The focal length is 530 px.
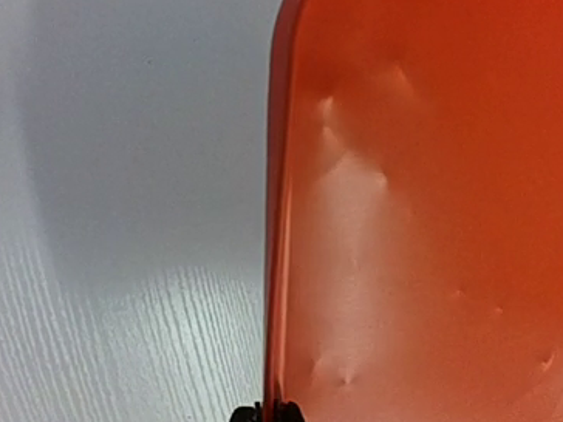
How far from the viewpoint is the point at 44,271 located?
23.8 cm

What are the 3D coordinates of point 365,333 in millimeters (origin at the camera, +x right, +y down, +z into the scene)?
(19, 28, 116)

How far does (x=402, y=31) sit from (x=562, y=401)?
0.129m

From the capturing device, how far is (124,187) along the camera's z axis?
0.811 feet

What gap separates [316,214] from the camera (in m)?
0.106

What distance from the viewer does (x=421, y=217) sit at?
0.381 ft

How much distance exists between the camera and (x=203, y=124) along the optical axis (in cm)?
25.7

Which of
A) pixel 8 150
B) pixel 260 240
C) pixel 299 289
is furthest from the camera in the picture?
pixel 260 240

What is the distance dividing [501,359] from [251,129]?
17.5 cm

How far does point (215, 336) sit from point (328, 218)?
0.190 metres

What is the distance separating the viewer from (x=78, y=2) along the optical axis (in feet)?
0.729

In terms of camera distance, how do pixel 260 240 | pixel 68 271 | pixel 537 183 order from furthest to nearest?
1. pixel 260 240
2. pixel 68 271
3. pixel 537 183

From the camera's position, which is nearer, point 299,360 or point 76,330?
point 299,360

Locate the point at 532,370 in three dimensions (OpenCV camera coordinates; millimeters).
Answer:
(75, 49, 142)

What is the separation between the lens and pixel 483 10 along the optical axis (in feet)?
0.373

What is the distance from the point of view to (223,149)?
0.264 metres

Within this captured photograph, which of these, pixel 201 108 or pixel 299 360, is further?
pixel 201 108

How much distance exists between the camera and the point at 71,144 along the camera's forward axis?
0.766 ft

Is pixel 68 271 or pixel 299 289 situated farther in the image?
pixel 68 271

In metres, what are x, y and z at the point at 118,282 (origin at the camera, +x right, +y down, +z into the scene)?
(-0.081, 0.036, 0.254)

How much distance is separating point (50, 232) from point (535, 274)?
0.681 ft

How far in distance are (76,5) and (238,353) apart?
201 mm

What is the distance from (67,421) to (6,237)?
0.348 ft
